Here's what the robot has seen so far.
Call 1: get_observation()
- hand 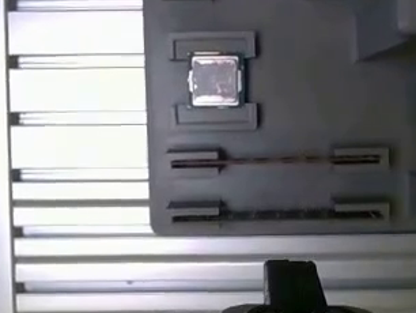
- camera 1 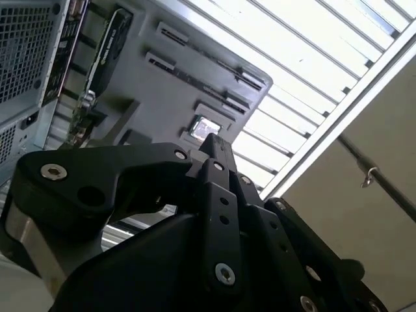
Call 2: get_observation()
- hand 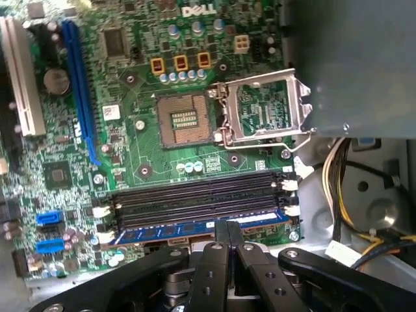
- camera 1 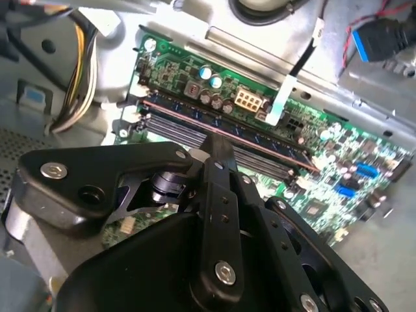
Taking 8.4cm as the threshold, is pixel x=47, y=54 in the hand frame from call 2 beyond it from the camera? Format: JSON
{"result": true}
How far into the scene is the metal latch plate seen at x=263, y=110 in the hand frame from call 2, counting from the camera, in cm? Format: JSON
{"result_cm": 21}
